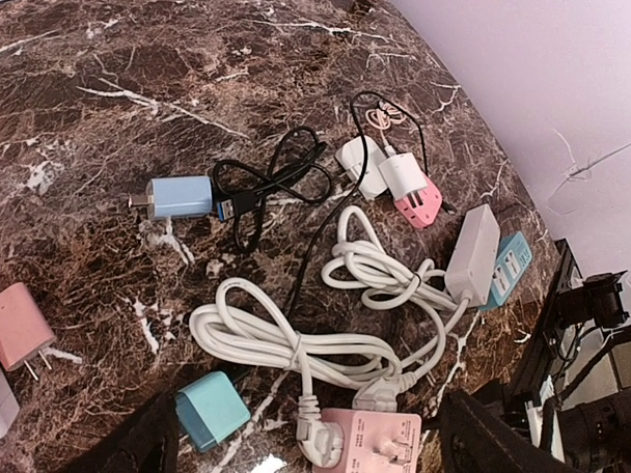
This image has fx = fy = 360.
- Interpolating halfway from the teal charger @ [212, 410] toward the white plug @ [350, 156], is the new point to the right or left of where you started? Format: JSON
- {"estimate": "right"}
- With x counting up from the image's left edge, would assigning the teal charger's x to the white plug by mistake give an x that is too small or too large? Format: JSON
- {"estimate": "too small"}
